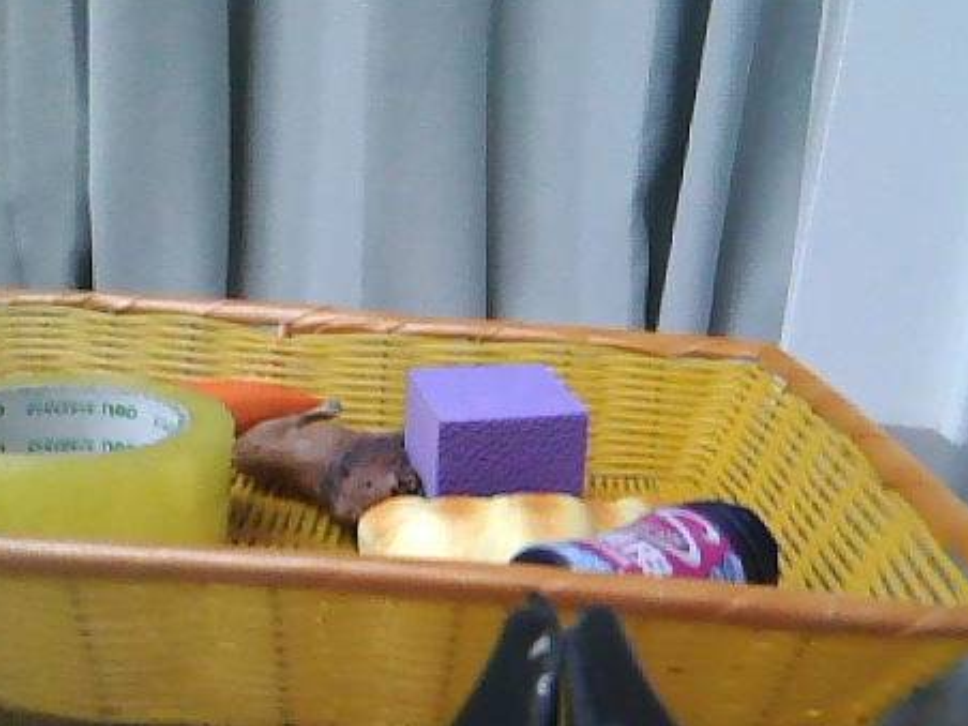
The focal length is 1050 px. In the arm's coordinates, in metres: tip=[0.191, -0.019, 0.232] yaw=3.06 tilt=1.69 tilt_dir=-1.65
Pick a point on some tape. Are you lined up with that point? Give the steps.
Tape: pixel (108, 457)
Going straight down, the gripper lands: below the image
Offset right in the image ≈ -0.137 m
Offset up in the image ≈ 0.211 m
Image right, in the arm's axes = (cos(yaw), sin(yaw)) = (cos(3.06), sin(3.06)) = (-0.997, 0.082)
Image up, in the arm's axes = (-sin(yaw), cos(yaw)) = (-0.082, -0.997)
Move = offset right × image right + offset up × image up = -0.137 × (-0.997, 0.082) + 0.211 × (-0.082, -0.997) = (0.119, -0.222) m
New position = tip + move = (0.191, -0.019) + (0.119, -0.222) = (0.310, -0.241) m
Length of the move = √(0.119² + (-0.222)²) = 0.252 m
Lined up (within 0.02 m)? 0.252 ≥ 0.02, so no
